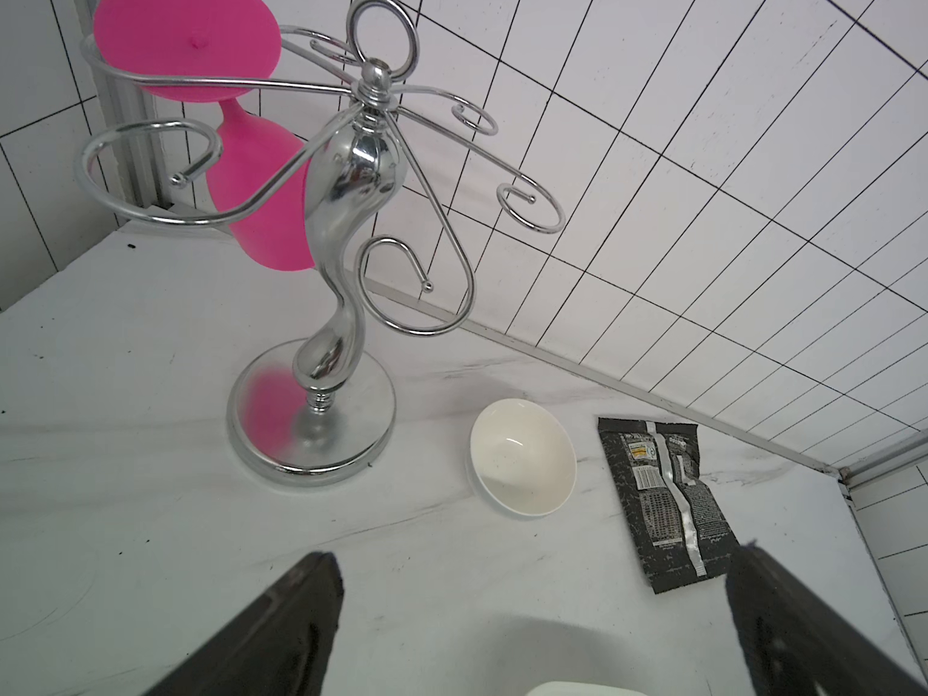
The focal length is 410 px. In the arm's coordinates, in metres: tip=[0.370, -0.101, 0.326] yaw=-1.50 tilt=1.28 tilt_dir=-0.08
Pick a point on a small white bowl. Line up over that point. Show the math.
Small white bowl: pixel (524, 464)
Going straight down, the gripper lands at: (334, 695)
Error right in the picture ≈ 0.143 m
Error up in the picture ≈ 0.190 m
Picture right, in the arm's axes = (cos(yaw), sin(yaw)) = (cos(-1.50), sin(-1.50)) = (0.071, -0.997)
Picture up, in the arm's axes = (-sin(yaw), cos(yaw)) = (0.997, 0.071)
Move = error right * picture right + error up * picture up = 0.143 * (0.071, -0.997) + 0.190 * (0.997, 0.071) = (0.200, -0.129) m
Goal = tip + move = (0.370, -0.101) + (0.200, -0.129) = (0.570, -0.230) m
Distance to move = sqrt(0.200^2 + (-0.129)^2) = 0.238 m
Lined up before moving (within 0.02 m)? 0.238 >= 0.02, so no
